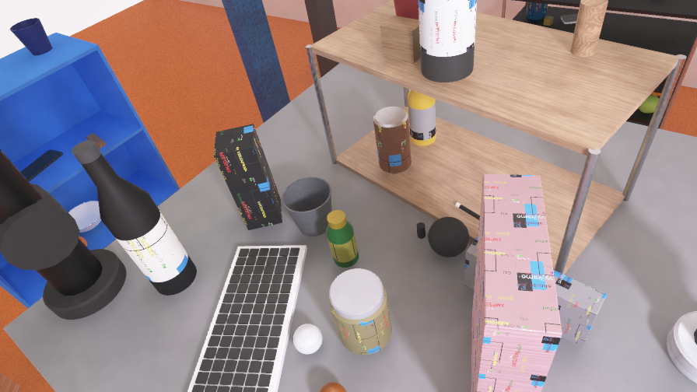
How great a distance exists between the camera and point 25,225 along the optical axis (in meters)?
0.643

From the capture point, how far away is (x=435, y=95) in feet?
2.059

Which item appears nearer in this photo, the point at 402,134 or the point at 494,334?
the point at 494,334

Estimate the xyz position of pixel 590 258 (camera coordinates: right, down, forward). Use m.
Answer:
(0.383, 0.099, 0.708)

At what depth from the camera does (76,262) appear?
2.434 ft

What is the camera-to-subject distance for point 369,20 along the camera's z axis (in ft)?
2.710

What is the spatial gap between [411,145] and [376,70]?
0.295 metres

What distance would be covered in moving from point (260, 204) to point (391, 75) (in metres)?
0.337

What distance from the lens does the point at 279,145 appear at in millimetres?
1049

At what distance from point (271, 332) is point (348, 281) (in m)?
0.164

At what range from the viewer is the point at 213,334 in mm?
696

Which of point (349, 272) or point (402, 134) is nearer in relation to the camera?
point (349, 272)

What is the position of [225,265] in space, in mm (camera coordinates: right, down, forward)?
(-222, 126, 811)

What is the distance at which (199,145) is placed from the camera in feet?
8.652

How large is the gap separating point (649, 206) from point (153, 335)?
0.857m

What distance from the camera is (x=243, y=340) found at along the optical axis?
681 millimetres

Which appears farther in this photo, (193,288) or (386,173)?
(386,173)
